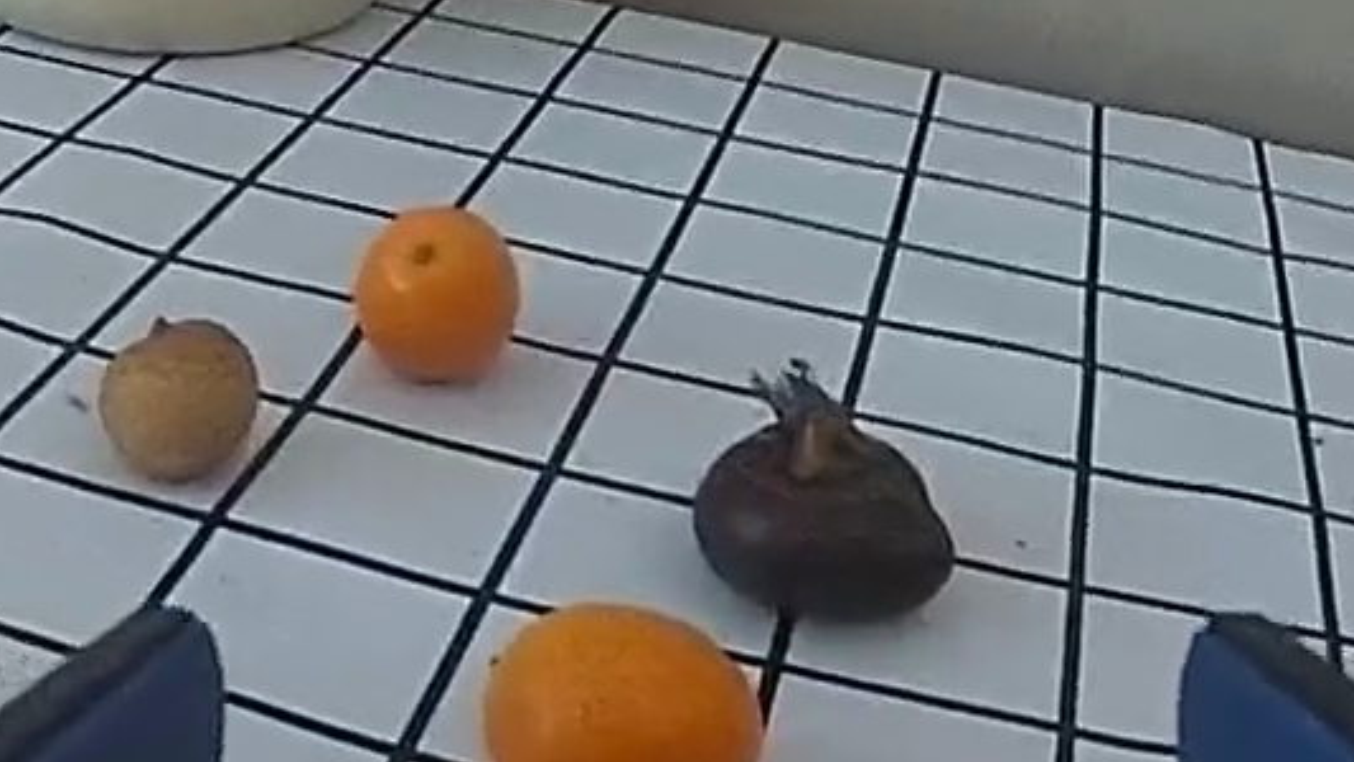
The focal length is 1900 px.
**Question:** Pick the item nearer the photo's left edge: the dark fruit at pixel 821,514 or the tan fruit at pixel 171,400?
**Answer:** The tan fruit

**Question:** If some code reports x(the dark fruit at pixel 821,514) < x(the tan fruit at pixel 171,400) for this photo, which way across the image, left or right, does its x-axis run?
**Answer:** Left

